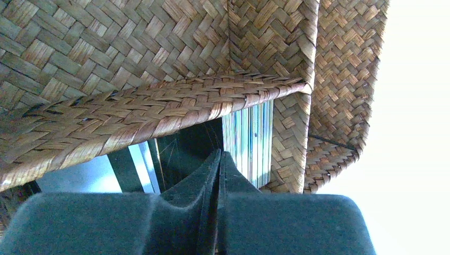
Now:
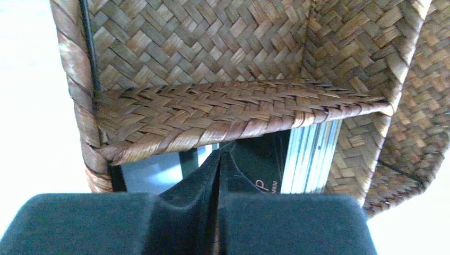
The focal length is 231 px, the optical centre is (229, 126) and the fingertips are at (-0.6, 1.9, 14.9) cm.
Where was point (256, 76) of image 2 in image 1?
[184, 74]
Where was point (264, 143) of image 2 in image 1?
[201, 137]
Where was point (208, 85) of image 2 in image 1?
[133, 89]
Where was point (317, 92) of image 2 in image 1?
[243, 81]
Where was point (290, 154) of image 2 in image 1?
[227, 145]
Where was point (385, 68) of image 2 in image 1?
[298, 50]
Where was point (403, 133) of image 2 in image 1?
[335, 109]
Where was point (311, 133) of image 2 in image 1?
[244, 121]
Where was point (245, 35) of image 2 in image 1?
[164, 34]
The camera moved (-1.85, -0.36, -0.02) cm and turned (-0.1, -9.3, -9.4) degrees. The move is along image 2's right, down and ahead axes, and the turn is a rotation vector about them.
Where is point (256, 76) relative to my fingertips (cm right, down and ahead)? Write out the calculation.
Match in image 1: (184, 74)
Lens distortion: small
With the camera's turn undone = (184, 74) rotated by (0.1, 9.3, 9.4) degrees = (231, 71)
Disparity in x = 231 - 256 = -25 px
Pixels from centre = 231 - 229 = 2 px
Depth = (focal length × move right - pixels from centre × move ahead) / disparity = (231 × (-1.85) - 2 × (-0.02)) / (-25) = (-427.35 - (-0.04)) / (-25) = -427.31 / (-25) = 17.1 cm
Right of the camera = (x - centre x) × depth / focal length = (256 - 229) × 17.1 / 231 = 2.0 cm
Down from the camera = (y - centre y) × depth / focal length = (76 - 126) × 17.1 / 231 = -3.7 cm
From the fingertips = (right, down, depth) - fingertips = (2.0, -3.7, 17.1) - (-0.6, 1.9, 14.9) = (2.6, -5.6, 2.2) cm
Between the fingers? no
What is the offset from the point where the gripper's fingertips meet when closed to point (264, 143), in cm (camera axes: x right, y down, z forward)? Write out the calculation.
Match in image 1: (201, 137)
Lens distortion: small
With the camera's turn undone = (201, 137) rotated by (0.1, 9.3, 9.4) degrees = (237, 135)
Disparity in x = 237 - 264 = -27 px
Pixels from centre = 237 - 229 = 8 px
Depth = (focal length × move right - pixels from centre × move ahead) / disparity = (231 × (-1.85) - 8 × (-0.02)) / (-27) = (-427.35 - (-0.16)) / (-27) = -427.19 / (-27) = 15.8 cm
Right of the camera = (x - centre x) × depth / focal length = (264 - 229) × 15.8 / 231 = 2.4 cm
Down from the camera = (y - centre y) × depth / focal length = (143 - 126) × 15.8 / 231 = 1.2 cm
From the fingertips = (right, down, depth) - fingertips = (2.4, 1.2, 15.8) - (-0.6, 1.9, 14.9) = (3.0, -0.7, 0.9) cm
Between the fingers? maybe
